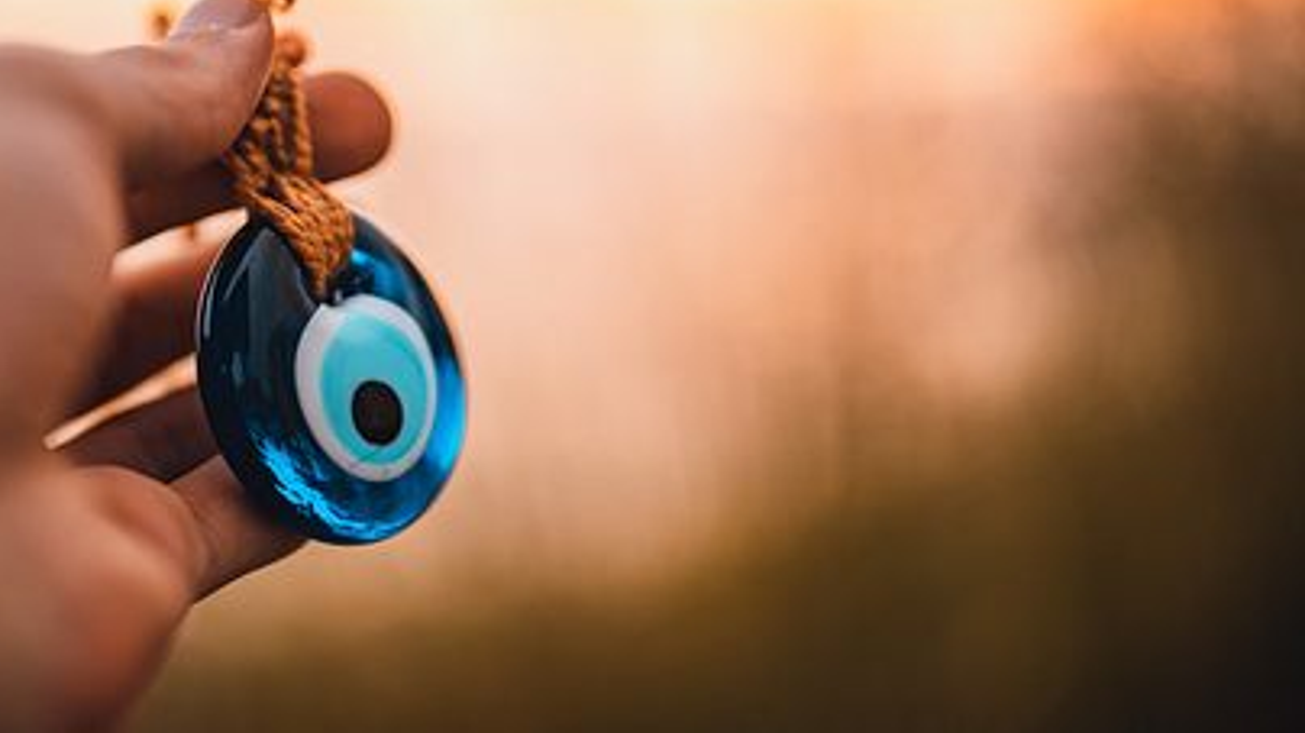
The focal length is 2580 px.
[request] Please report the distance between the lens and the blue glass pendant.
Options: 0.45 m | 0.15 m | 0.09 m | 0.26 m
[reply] 0.45 m
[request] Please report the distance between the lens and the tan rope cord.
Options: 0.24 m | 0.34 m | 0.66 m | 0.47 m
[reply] 0.47 m
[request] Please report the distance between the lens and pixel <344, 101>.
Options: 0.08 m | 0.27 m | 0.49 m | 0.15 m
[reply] 0.49 m
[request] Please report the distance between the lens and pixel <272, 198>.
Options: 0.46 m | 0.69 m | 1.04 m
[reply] 0.46 m
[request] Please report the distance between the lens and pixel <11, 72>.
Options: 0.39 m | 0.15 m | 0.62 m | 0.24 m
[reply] 0.39 m
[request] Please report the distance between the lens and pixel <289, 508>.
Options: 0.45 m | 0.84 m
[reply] 0.45 m
